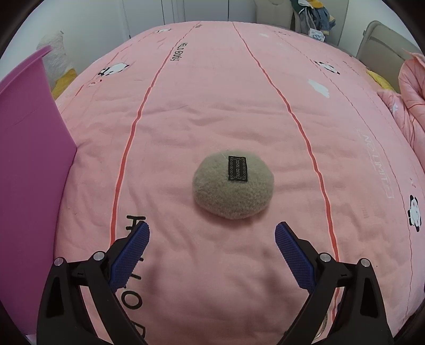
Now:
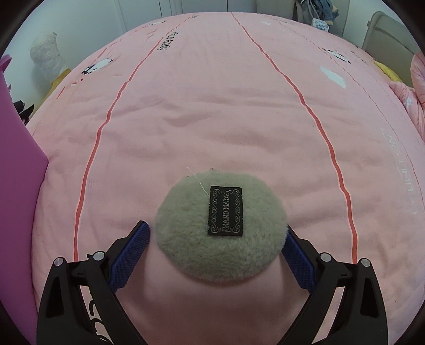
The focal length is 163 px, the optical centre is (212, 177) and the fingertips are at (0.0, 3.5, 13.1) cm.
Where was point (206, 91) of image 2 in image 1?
[218, 100]
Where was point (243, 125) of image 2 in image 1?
[245, 126]
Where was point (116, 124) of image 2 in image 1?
[148, 120]
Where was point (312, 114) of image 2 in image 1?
[296, 119]
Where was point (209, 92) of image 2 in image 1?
[221, 101]
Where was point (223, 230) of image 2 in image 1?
[236, 178]
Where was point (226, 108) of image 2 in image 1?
[233, 114]
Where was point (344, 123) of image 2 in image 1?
[322, 126]
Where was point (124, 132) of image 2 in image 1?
[156, 127]
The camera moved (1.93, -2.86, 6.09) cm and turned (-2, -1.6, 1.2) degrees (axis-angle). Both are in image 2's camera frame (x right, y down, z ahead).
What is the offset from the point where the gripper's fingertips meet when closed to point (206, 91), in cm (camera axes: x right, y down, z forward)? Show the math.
In image 1: (218, 100)
Lens distortion: too large to triangulate
Depth ≈ 17.5 cm
Right of the camera ≈ -0.8 cm
Down from the camera ≈ -10.3 cm
Offset = (right, down, depth) - fingertips = (-0.8, -10.3, 17.5) - (0.0, 3.5, 13.1) = (-0.8, -13.8, 4.4) cm
If I closed now, would that point be between the fingertips? no
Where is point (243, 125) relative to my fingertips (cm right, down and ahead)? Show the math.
In image 1: (245, 126)
Lens distortion: small
With the camera's turn undone = (245, 126) rotated by (2, 1.6, -1.2) degrees = (249, 119)
Disparity in x = 249 - 243 = 6 px, too small to triangulate
Depth ≈ 14.8 cm
Right of the camera ≈ 2.9 cm
Down from the camera ≈ -5.0 cm
Offset = (right, down, depth) - fingertips = (2.9, -5.0, 14.8) - (0.0, 3.5, 13.1) = (2.9, -8.5, 1.7) cm
If I closed now, would that point be between the fingertips? no
